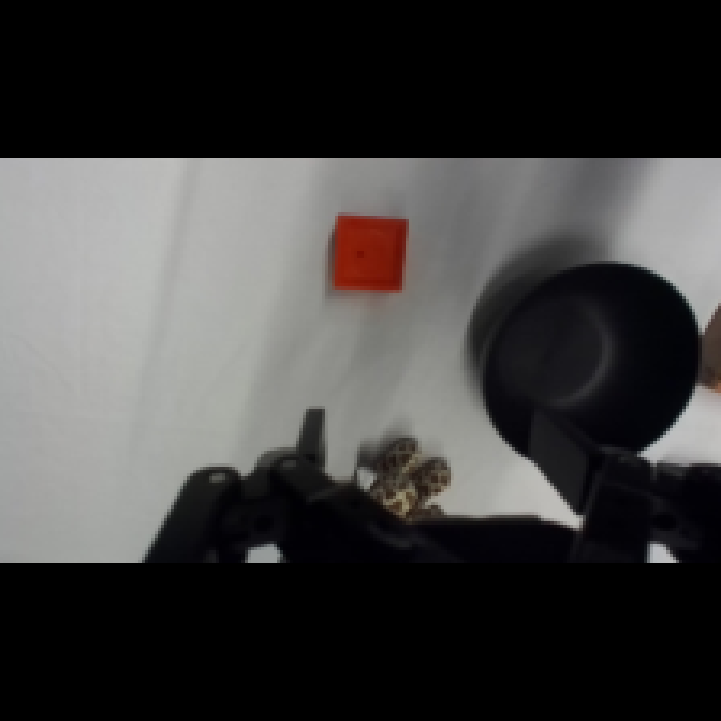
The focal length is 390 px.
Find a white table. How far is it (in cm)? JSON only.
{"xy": [146, 323], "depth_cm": 36.7}
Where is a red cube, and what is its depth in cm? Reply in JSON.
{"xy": [368, 252], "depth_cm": 30.5}
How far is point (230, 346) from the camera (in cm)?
37.3
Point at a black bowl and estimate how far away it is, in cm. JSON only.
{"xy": [590, 355], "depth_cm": 37.1}
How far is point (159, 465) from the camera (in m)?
0.405
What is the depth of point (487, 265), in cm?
35.5
